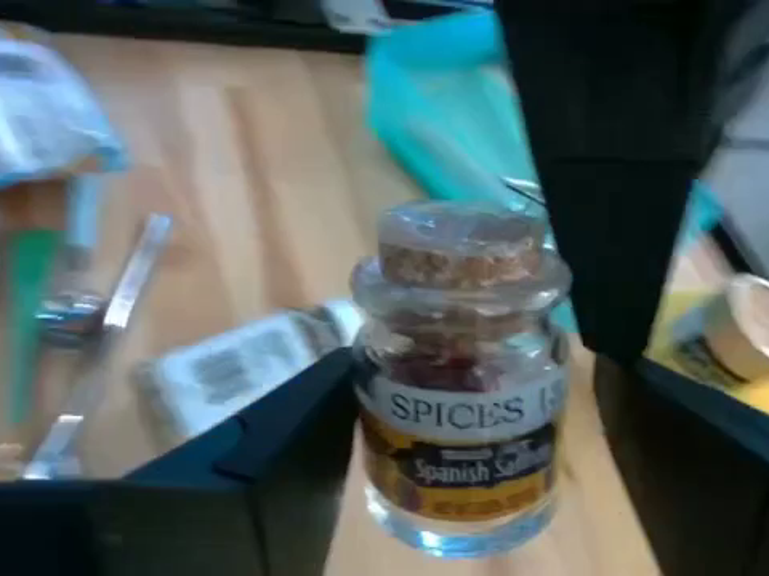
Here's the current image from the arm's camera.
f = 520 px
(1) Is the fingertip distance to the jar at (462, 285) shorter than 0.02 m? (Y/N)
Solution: N
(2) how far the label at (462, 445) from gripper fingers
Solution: 2.7 cm
